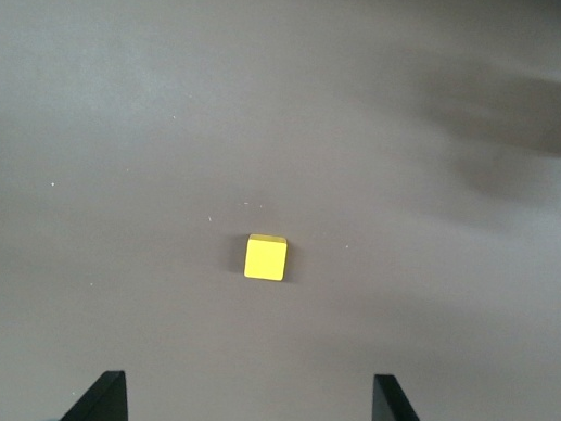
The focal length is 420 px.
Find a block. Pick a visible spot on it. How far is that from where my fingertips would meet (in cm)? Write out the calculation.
Where the fingertips would meet: pixel (253, 384), depth ≈ 16.4 cm
Block: pixel (266, 258), depth ≈ 53.1 cm
Forward = object depth − fingertip depth = 53.1 − 16.4 = 36.7 cm
Right of the fingertips ≈ -0.8 cm
Down from the fingertips ≈ -2.6 cm
Straight-line distance = √(forward² + right² + down²) = √(36.7² + (-0.8)² + (-2.6)²) = 36.8 cm
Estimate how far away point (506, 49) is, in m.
0.544
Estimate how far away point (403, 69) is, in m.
0.549
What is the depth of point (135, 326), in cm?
60.1
